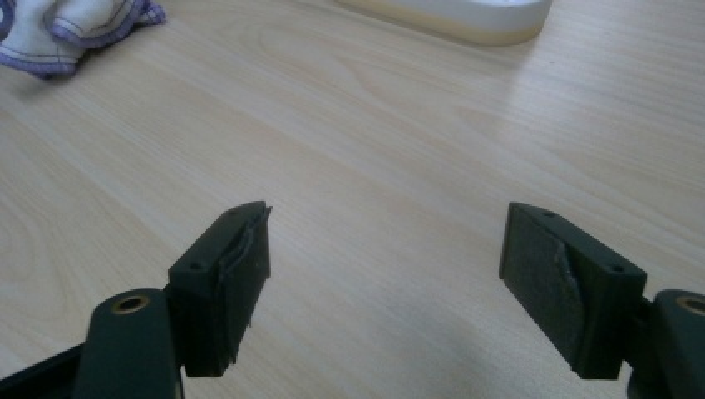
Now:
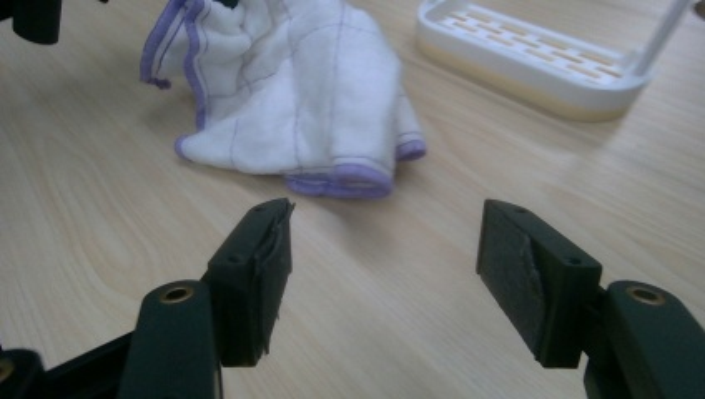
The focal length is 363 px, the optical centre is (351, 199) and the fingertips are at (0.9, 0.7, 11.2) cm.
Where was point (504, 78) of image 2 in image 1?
[414, 11]
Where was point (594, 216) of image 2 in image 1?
[514, 135]
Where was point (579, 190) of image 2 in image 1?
[499, 111]
